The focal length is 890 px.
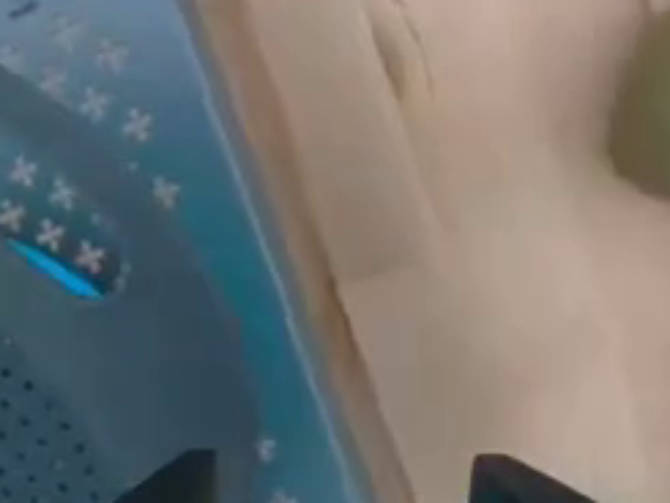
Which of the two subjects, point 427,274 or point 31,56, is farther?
point 427,274

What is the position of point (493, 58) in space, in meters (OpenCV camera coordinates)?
(0.057, -0.069, 0.331)

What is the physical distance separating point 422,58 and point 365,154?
4.1 centimetres

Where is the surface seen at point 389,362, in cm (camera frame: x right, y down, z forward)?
(2.2, 4.6, 36.0)

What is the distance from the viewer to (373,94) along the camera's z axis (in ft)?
1.121

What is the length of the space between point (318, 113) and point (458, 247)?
0.074 meters

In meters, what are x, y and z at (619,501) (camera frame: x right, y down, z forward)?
(0.113, 0.100, 0.351)

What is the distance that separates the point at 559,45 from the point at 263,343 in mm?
183

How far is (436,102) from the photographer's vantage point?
337 mm

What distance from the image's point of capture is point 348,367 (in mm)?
364

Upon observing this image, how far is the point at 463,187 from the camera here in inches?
13.43

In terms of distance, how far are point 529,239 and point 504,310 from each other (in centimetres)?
2.9

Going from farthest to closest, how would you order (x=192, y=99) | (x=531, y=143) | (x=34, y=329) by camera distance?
(x=531, y=143), (x=192, y=99), (x=34, y=329)

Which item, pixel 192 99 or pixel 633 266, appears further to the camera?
pixel 633 266

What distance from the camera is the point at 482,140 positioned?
337 millimetres

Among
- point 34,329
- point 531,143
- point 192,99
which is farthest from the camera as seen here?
point 531,143

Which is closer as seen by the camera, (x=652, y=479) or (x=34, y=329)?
(x=34, y=329)

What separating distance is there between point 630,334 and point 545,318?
0.031 m

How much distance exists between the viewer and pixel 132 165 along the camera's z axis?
0.646 ft

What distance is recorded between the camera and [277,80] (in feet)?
1.143

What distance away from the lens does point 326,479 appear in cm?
20.1

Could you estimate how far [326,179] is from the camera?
1.153ft
